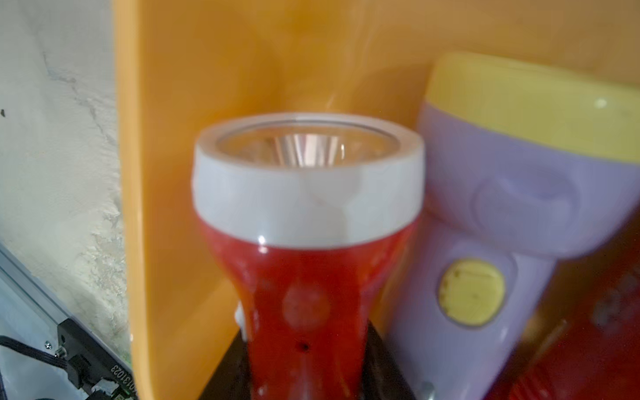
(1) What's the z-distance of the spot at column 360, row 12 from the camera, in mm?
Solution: The camera is 99 millimeters from the spot at column 360, row 12.
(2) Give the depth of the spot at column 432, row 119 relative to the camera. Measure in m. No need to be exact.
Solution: It's 0.07 meters away.
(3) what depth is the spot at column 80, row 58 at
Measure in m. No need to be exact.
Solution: Around 0.17 meters.
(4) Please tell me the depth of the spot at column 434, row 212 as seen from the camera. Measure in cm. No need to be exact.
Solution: It's roughly 8 centimeters from the lens.
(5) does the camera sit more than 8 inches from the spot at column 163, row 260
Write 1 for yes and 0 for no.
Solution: 0
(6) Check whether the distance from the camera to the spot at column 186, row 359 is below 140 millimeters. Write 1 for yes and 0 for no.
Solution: 1
